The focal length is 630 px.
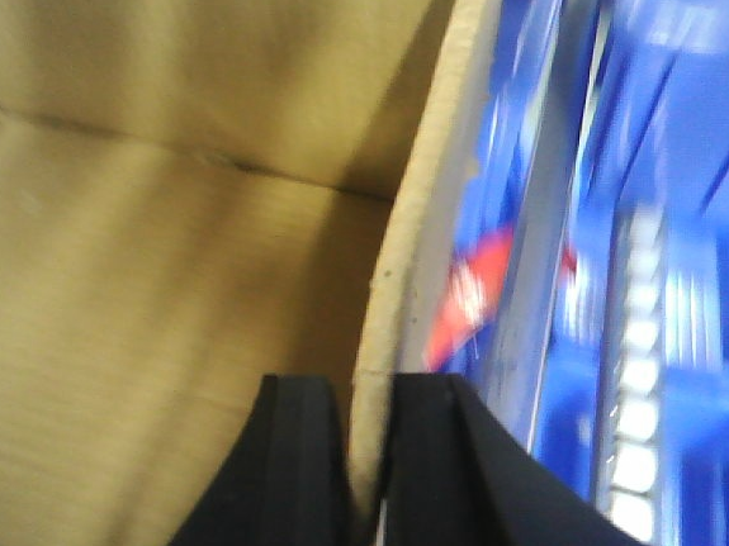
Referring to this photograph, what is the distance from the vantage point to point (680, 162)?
0.471 metres

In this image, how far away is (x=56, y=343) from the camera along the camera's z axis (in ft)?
1.013

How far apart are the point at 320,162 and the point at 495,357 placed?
0.553ft

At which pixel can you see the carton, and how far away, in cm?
(242, 256), 33.5 cm

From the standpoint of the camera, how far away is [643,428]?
1.386 ft

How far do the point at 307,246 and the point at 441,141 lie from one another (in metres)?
0.215

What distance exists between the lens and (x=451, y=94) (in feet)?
0.433

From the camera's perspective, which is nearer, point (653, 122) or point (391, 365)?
point (391, 365)

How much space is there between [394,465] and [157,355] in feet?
0.795

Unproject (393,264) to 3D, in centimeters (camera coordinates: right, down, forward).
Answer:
(0.5, -0.2, 11.7)

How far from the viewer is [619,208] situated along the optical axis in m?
0.523

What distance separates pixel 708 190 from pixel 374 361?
0.465 meters

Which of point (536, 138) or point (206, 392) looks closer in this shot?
point (206, 392)

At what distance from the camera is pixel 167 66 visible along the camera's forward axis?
310 millimetres

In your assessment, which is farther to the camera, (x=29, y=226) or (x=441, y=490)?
(x=29, y=226)

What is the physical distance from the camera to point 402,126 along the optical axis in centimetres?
29.6

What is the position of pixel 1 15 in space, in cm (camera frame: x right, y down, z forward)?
(-18.2, -12.9, 31.0)

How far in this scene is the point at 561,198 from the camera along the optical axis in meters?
0.454
